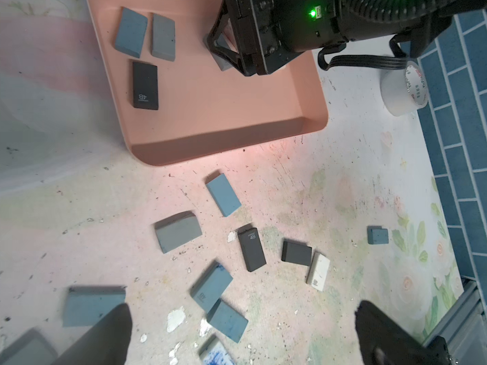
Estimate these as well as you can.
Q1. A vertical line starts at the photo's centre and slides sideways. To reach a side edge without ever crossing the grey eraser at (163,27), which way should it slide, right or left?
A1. right

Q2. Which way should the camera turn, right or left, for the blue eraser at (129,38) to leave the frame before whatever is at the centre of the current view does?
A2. right

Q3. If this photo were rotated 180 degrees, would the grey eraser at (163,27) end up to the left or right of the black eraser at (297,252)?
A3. right

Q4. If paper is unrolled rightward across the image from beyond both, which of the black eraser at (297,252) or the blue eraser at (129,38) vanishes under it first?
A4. the blue eraser

